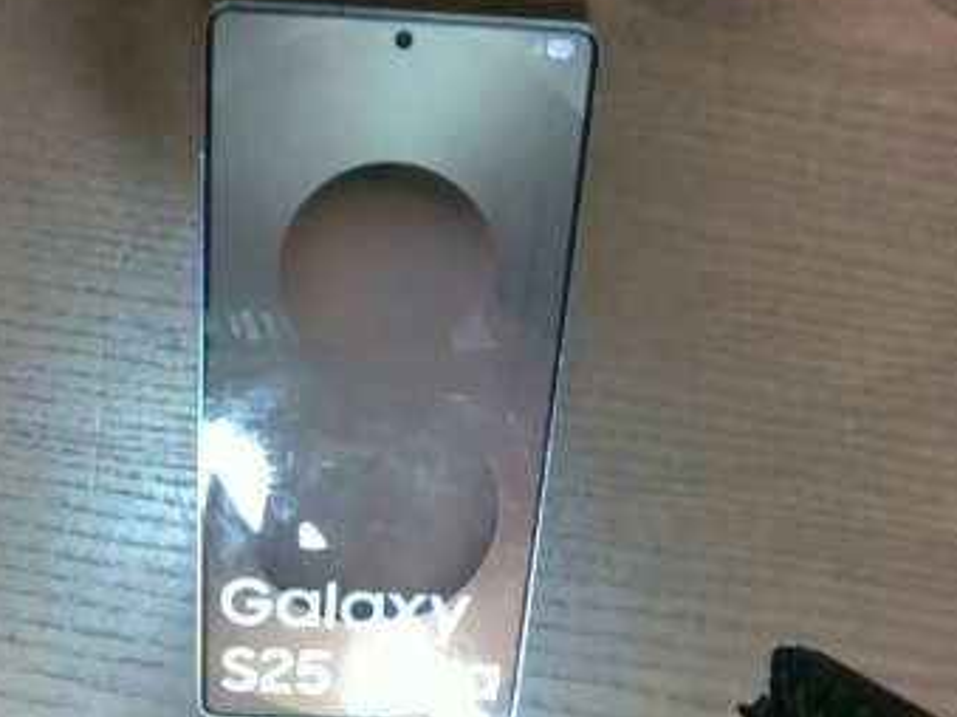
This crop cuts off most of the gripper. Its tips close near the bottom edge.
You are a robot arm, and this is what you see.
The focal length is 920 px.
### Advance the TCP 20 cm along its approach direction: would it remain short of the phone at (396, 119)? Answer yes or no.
no

